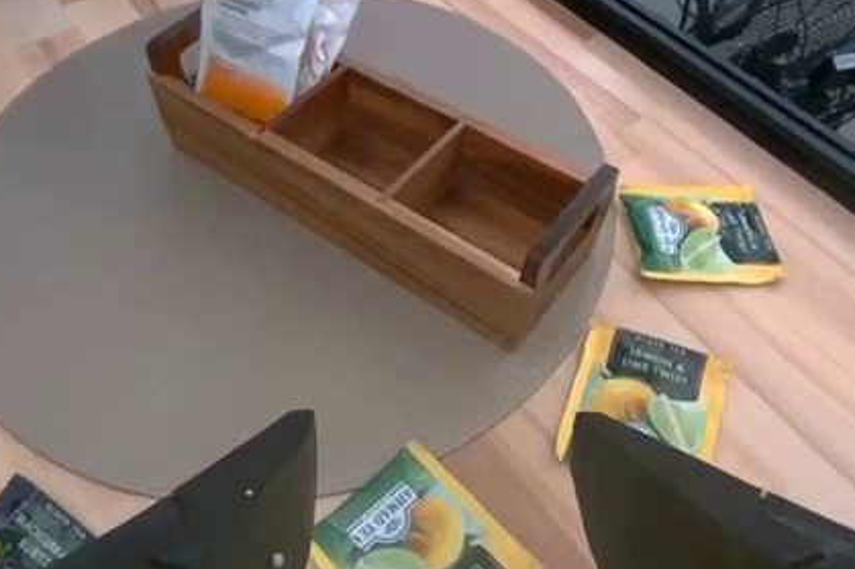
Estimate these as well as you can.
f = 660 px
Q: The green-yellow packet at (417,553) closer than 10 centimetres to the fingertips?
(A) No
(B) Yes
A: (A) No
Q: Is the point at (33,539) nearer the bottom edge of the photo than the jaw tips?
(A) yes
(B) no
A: (A) yes
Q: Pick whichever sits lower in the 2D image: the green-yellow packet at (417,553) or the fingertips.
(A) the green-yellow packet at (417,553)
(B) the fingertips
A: (A) the green-yellow packet at (417,553)
